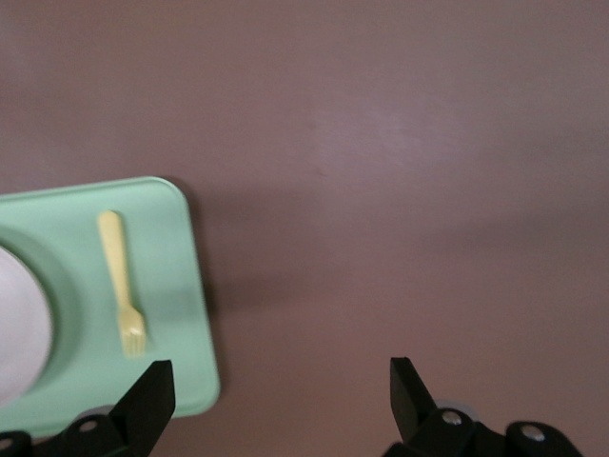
depth of the spot at (233, 331): 40.8 cm
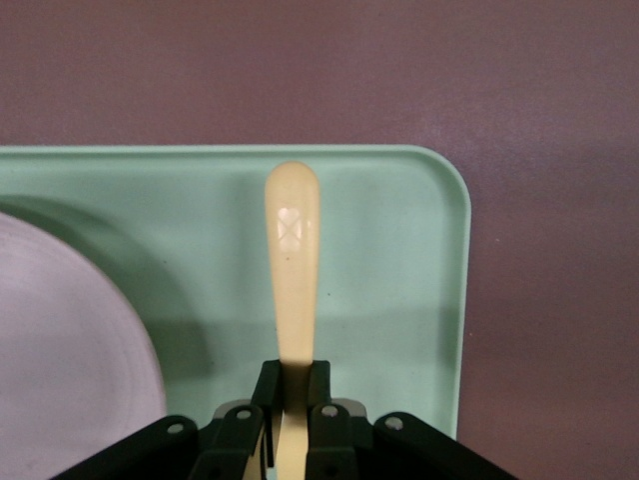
depth of the spot at (546, 182): 20.5 cm
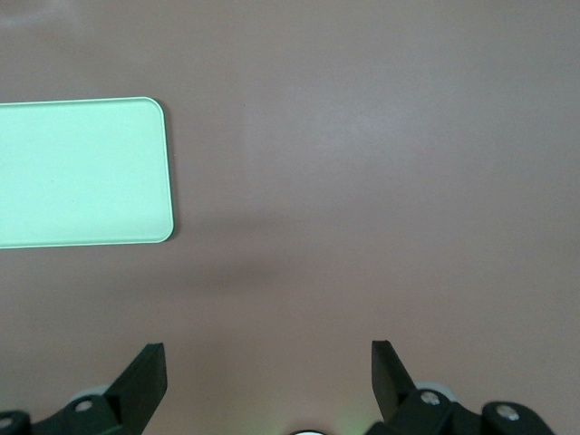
depth of the spot at (148, 290): 68.7 cm
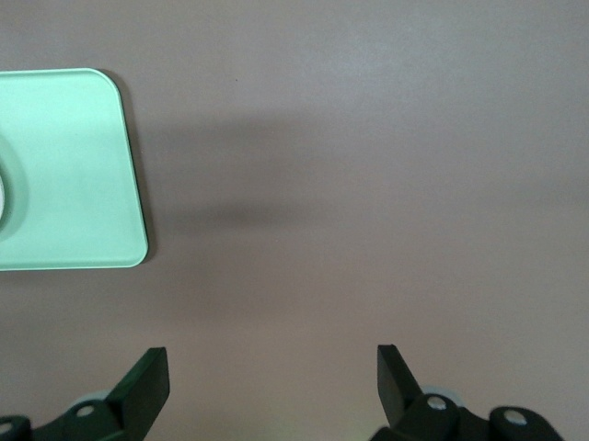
depth of the spot at (210, 160): 46.5 cm
